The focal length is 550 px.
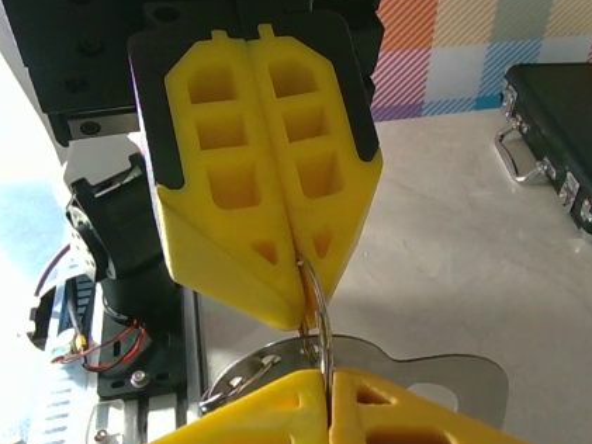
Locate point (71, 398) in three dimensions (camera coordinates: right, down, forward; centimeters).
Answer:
(-17.9, 14.1, 45.4)

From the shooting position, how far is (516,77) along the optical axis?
709mm

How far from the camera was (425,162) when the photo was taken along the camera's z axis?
68.1 centimetres

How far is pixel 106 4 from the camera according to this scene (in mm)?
132

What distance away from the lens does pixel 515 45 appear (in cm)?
77.8

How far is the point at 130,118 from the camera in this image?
6.51 inches

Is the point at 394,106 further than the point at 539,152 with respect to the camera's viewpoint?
Yes

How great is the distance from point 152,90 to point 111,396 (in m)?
0.39

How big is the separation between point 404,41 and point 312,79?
663mm

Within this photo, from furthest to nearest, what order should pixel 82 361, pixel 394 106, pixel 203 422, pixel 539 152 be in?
pixel 394 106, pixel 539 152, pixel 82 361, pixel 203 422

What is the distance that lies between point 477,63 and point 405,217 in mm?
322

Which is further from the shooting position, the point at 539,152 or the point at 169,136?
the point at 539,152

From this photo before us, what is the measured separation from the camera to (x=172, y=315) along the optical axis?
1.635 feet

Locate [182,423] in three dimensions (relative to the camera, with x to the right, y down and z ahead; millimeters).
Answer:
(-87, 156, 438)

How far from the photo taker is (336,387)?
0.276ft

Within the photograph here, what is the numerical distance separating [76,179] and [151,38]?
306 mm

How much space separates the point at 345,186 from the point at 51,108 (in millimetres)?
86

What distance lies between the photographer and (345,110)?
4.99 inches

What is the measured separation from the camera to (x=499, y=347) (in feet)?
1.57

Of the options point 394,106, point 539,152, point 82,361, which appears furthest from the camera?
point 394,106

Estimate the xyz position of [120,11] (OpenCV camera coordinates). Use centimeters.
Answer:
(-4.3, -5.2, 13.5)

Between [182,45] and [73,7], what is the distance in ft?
0.09
